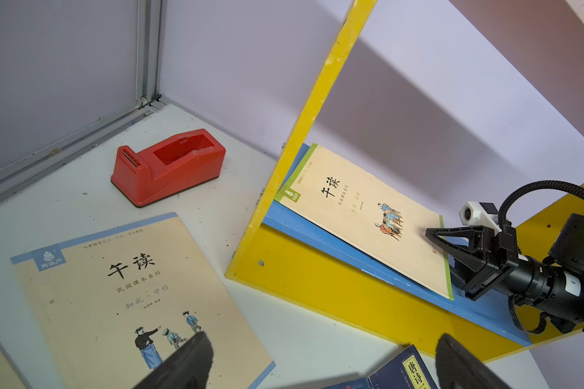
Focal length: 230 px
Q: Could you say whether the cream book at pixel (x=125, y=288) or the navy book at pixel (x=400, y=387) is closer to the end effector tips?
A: The cream book.
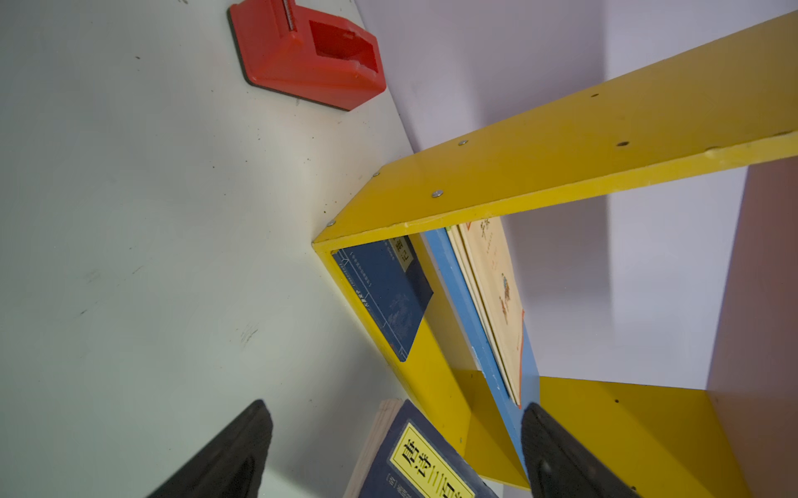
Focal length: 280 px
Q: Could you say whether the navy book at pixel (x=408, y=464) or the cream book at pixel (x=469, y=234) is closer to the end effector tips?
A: The navy book.
